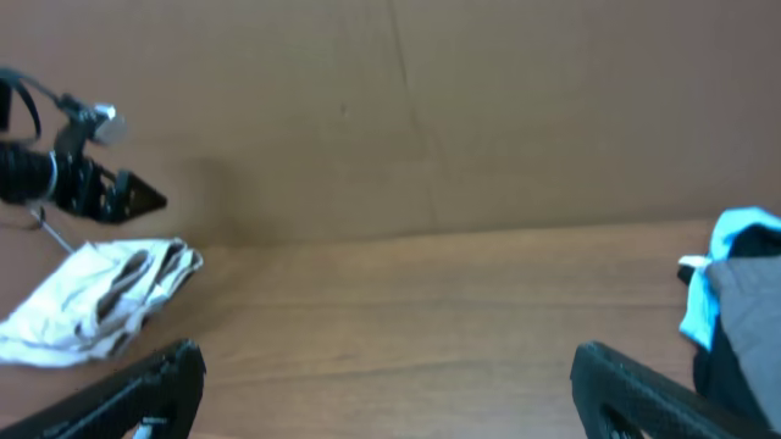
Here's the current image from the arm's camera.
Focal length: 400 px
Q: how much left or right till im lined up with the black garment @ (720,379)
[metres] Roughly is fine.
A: 0.32 metres to the right
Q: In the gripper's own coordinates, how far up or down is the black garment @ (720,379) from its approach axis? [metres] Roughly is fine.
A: 0.23 metres down
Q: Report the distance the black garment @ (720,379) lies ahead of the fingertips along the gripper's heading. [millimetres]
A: 209 millimetres
